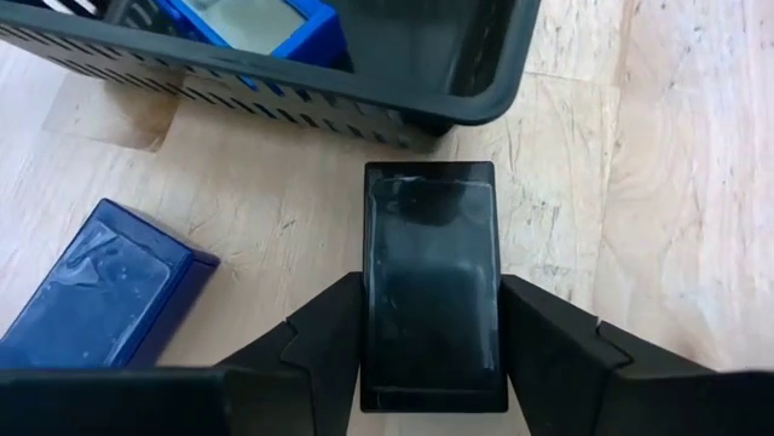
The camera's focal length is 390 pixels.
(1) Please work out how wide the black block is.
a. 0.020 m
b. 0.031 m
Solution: b.
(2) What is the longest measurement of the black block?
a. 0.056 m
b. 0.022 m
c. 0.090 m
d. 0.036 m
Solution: a.
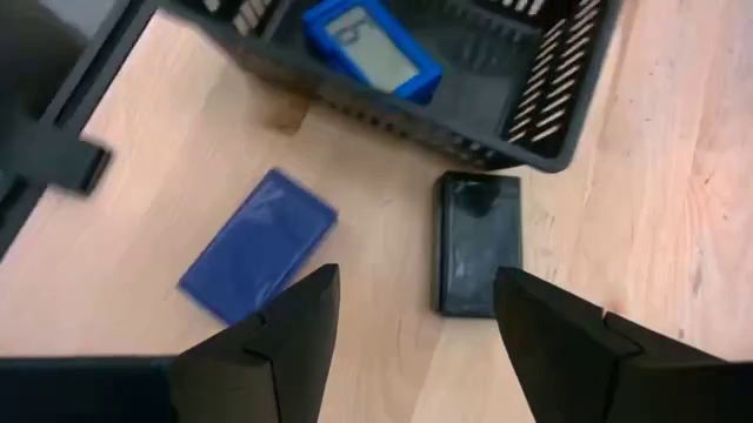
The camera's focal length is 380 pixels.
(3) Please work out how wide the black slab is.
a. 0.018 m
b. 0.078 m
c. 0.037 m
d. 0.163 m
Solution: c.
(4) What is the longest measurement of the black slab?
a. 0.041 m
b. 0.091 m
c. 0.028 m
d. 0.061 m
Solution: d.
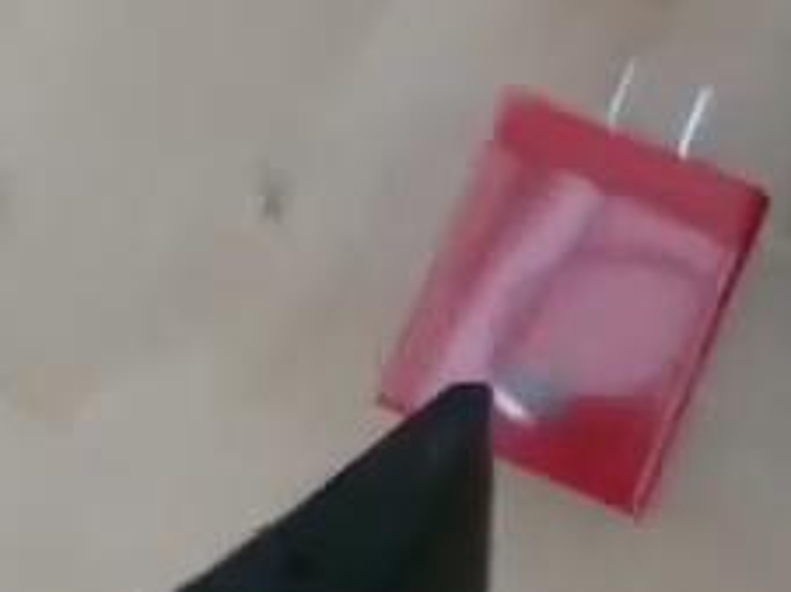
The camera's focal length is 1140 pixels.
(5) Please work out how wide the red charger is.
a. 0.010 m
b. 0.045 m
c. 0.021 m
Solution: b.
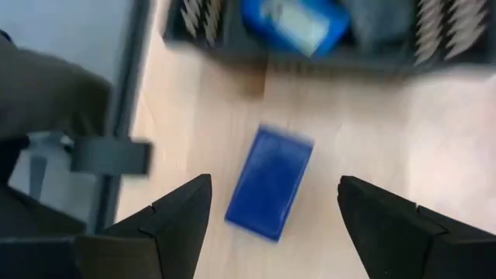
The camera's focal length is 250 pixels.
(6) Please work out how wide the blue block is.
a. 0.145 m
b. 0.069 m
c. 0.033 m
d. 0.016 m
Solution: c.
